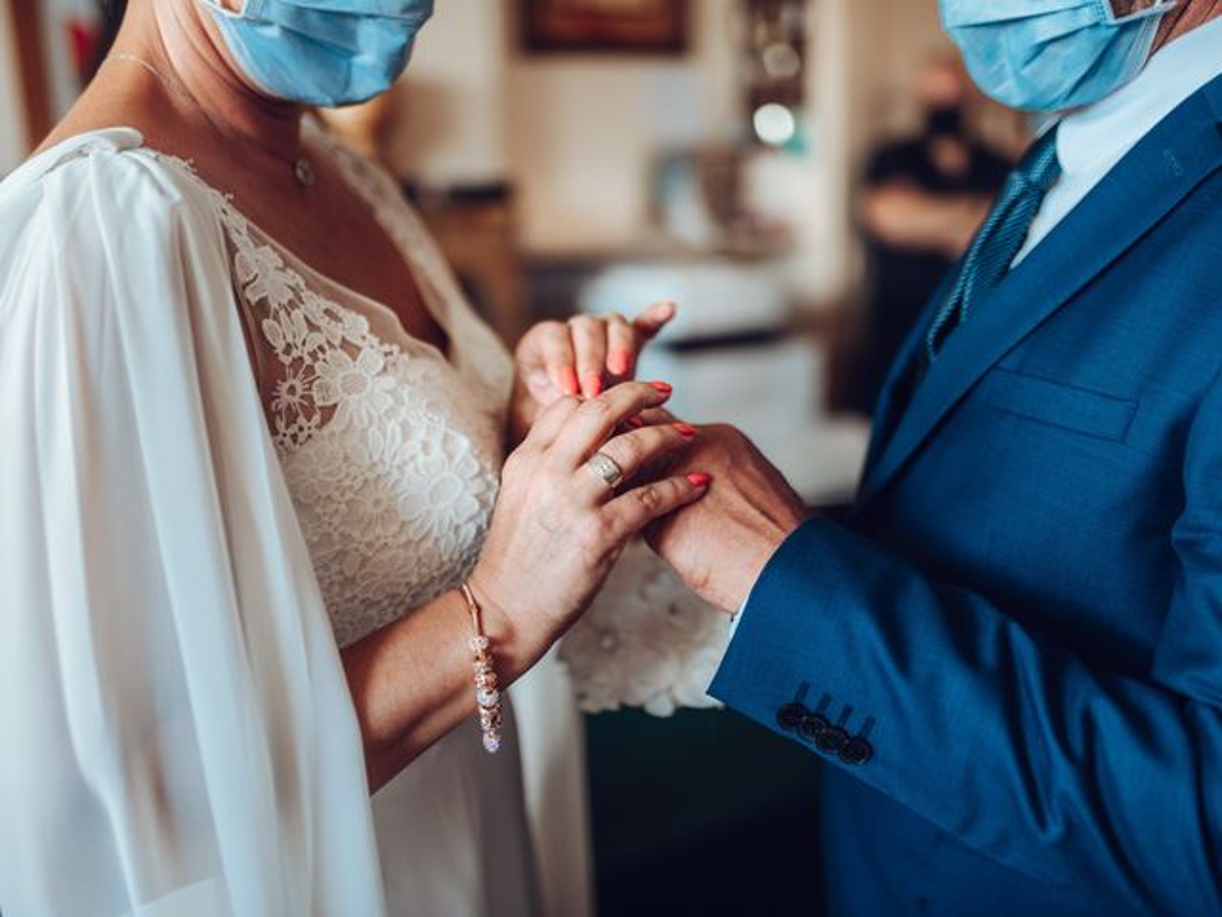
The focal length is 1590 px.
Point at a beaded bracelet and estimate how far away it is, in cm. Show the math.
Location: (484, 677)
Edge pixels: (470, 587), (495, 751)
Span in pixels = √((495 - 470)² + (751 - 587)²) = 166 px
Real span ≈ 9.2 cm
Depth = focal length · real span / span in pixels = 1590 · 9.2 / 166 = 88.1 cm
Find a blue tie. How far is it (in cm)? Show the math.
Location: (997, 239)
Edge pixels: (928, 362), (1054, 128)
Span in pixels = √((1054 - 928)² + (362 - 128)²) = 266 px
Real span ≈ 16.2 cm
Depth = focal length · real span / span in pixels = 1590 · 16.2 / 266 = 96.8 cm
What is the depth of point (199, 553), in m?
0.80
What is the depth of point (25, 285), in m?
0.78
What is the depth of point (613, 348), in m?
1.00
